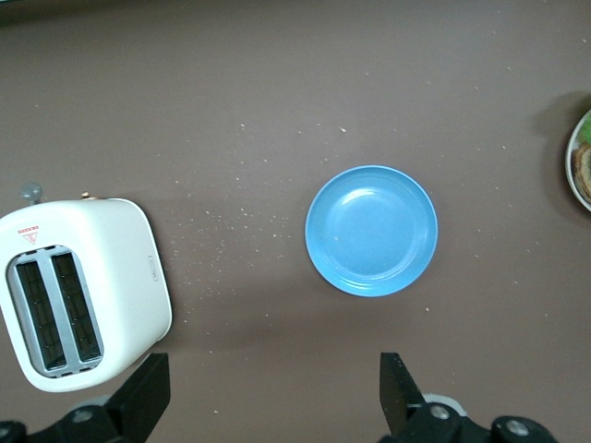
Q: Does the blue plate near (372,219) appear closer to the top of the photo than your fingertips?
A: yes
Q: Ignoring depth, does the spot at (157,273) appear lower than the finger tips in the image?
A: no
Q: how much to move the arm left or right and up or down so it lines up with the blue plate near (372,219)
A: 12.3 centimeters to the right / 3.8 centimeters up
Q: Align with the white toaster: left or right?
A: left
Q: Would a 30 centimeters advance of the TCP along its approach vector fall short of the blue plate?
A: yes
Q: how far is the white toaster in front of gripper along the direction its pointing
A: 25.3 centimeters
